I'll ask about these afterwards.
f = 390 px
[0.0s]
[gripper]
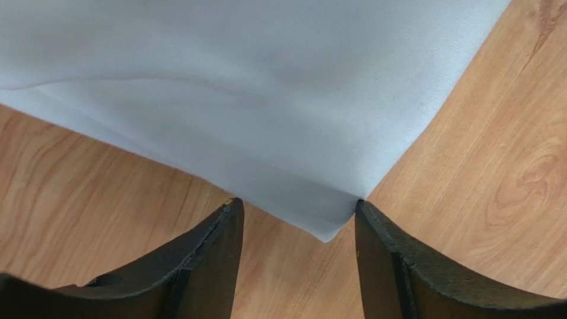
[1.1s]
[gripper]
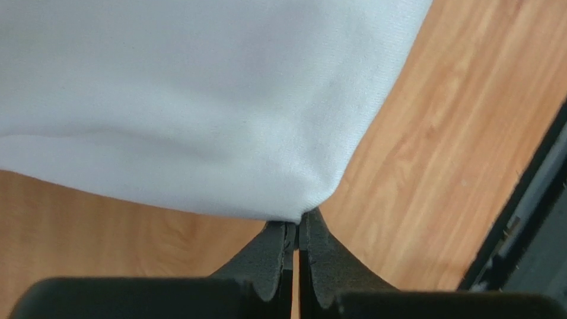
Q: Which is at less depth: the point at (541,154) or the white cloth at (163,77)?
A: The white cloth at (163,77), it seems.
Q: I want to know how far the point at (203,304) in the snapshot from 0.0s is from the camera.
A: It's about 9.4 centimetres away.
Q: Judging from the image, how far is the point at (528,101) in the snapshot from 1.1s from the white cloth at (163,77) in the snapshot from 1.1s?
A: It's about 17.6 centimetres.
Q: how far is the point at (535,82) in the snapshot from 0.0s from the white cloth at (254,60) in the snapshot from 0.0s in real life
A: ~10.6 centimetres
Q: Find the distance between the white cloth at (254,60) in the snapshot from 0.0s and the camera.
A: Close to 12.7 centimetres.
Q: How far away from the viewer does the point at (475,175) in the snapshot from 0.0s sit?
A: It's about 15.8 centimetres away.
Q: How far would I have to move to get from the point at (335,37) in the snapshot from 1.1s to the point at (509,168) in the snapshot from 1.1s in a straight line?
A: Around 13.7 centimetres, point to point.
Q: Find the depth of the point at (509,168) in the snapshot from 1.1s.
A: The point at (509,168) in the snapshot from 1.1s sits about 20.7 centimetres away.
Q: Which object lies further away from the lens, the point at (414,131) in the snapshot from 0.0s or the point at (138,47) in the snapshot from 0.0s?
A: The point at (414,131) in the snapshot from 0.0s, by depth.
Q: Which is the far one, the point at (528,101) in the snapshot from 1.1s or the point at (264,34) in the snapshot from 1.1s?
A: Farther: the point at (528,101) in the snapshot from 1.1s
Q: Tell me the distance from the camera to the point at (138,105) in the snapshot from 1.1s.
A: Looks like 13.3 centimetres.
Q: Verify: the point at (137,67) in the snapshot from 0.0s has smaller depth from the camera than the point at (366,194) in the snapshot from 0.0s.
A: yes
